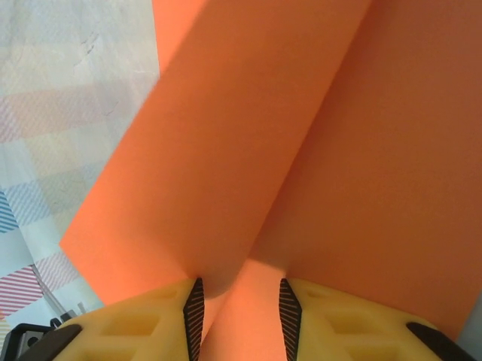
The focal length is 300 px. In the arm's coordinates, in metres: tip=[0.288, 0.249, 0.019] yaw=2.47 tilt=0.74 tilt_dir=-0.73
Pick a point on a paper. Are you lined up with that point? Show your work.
Paper: at (301, 113)
Where the gripper would land if lowered straight down: (255, 282)
Offset right in the picture ≈ 0.013 m
Offset up in the picture ≈ 0.056 m
Picture right, in the arm's axes = (cos(yaw), sin(yaw)) = (cos(2.47), sin(2.47)) = (-0.783, 0.622)
Picture up, in the arm's axes = (-sin(yaw), cos(yaw)) = (-0.622, -0.783)
Move = offset right × picture right + offset up × picture up = 0.013 × (-0.783, 0.622) + 0.056 × (-0.622, -0.783) = (-0.045, -0.036) m
Goal = tip + move = (0.288, 0.249) + (-0.045, -0.036) = (0.243, 0.213) m
Distance to move = √((-0.045)² + (-0.036)²) = 0.058 m
Lined up (within 0.02 m)? 0.058 ≥ 0.02, so no
